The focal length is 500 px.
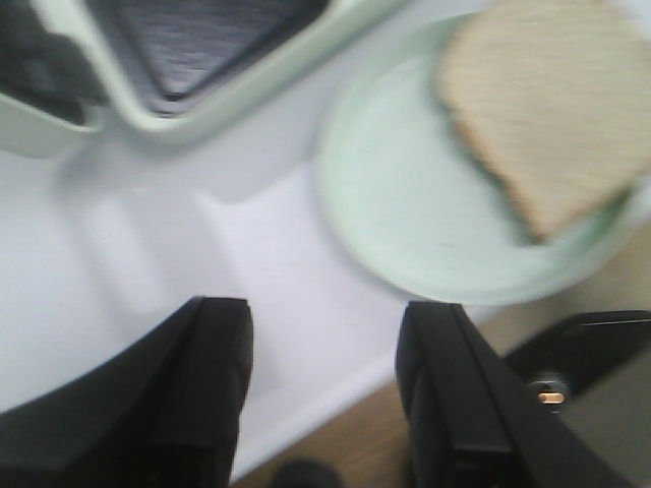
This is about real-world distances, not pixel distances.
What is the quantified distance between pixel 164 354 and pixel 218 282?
0.243 meters

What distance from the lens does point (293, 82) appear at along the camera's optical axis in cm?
35.0

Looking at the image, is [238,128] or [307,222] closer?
[307,222]

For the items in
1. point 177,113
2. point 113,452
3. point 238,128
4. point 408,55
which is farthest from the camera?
point 238,128

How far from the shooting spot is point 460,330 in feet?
0.336

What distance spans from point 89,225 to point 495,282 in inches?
10.76

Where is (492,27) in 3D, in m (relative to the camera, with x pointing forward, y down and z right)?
(0.315, -0.121, 0.104)

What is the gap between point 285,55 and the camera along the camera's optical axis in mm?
290

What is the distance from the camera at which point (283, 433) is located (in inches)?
11.72

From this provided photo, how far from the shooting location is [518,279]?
0.289m

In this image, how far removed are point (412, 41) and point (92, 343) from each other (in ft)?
0.937

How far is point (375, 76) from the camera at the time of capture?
32.1 centimetres

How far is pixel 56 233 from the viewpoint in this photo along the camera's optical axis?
354 millimetres

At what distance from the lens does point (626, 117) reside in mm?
291

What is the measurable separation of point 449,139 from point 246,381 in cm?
24.2

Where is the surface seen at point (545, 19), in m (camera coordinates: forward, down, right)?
(0.306, -0.123, 0.133)

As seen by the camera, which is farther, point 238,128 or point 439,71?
point 238,128

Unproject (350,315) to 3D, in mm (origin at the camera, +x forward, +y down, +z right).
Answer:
(306, 58, 15)

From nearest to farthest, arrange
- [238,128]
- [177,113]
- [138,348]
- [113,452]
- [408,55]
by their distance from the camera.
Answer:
[113,452], [138,348], [177,113], [408,55], [238,128]

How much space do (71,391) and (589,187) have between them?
0.281 metres

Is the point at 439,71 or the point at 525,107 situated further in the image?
the point at 439,71

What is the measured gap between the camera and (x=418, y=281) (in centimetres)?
29.5

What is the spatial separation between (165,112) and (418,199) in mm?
161
